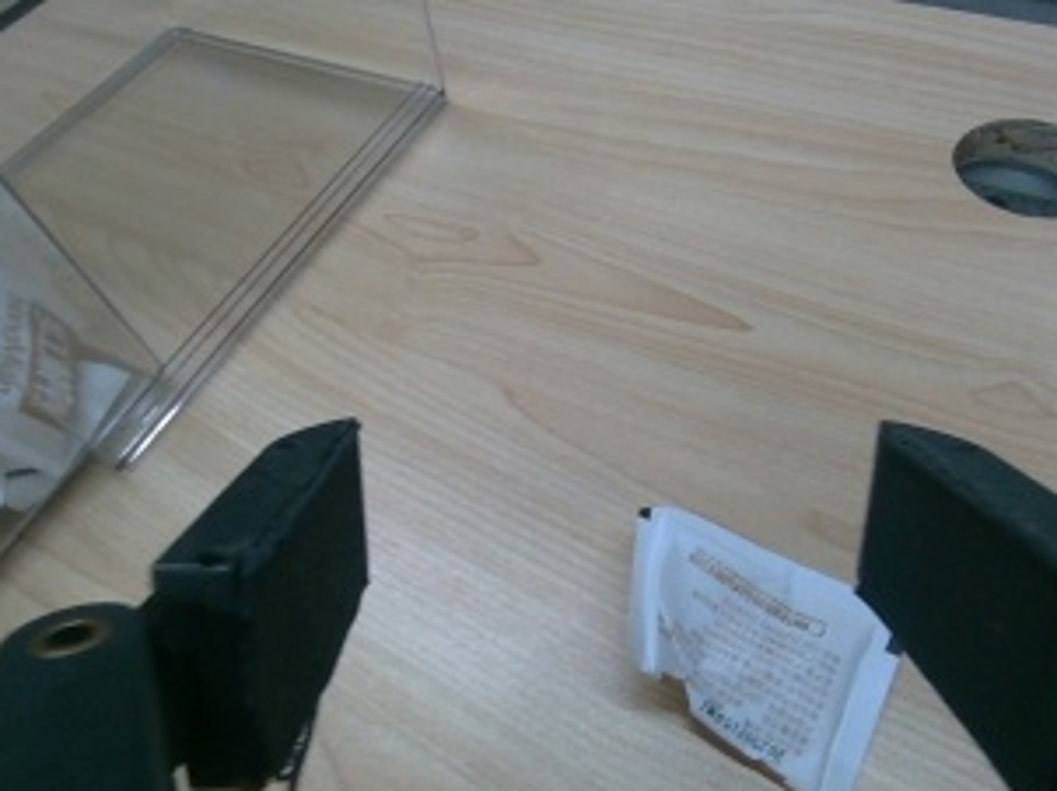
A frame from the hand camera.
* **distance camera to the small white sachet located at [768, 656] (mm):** 171
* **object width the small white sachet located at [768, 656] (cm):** 5.9
